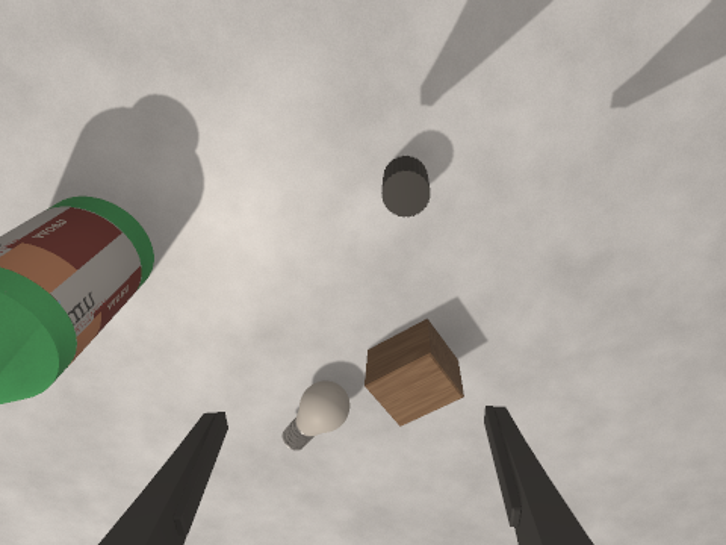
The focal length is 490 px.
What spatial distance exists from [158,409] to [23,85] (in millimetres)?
202

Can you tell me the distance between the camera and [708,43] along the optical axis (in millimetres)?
207

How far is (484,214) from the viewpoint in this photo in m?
0.25

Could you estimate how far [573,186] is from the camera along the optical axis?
0.24 meters

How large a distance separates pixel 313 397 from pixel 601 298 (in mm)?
175

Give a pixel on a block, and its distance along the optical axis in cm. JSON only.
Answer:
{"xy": [413, 373], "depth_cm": 26.3}

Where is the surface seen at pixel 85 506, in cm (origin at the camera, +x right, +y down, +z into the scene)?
(-20.8, 17.7, 38.9)

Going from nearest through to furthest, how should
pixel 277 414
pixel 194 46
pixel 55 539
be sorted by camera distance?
1. pixel 194 46
2. pixel 277 414
3. pixel 55 539

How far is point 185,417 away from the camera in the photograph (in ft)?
1.10

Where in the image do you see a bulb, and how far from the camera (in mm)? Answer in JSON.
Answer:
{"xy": [316, 414], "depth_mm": 289}

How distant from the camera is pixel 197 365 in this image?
1.032 feet

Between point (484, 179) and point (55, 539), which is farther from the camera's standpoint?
point (55, 539)

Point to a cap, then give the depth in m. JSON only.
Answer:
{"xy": [406, 186], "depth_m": 0.224}

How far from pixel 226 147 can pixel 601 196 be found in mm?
189

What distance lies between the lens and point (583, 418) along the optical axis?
0.32 meters

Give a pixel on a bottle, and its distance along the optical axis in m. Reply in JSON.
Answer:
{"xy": [20, 311], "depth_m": 0.192}

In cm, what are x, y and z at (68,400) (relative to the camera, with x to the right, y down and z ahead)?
(-19.0, 8.3, 33.6)

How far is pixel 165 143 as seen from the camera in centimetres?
24.8

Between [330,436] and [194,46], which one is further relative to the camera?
[330,436]

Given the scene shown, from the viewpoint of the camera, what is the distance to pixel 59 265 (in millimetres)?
215

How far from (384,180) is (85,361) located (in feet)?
0.74
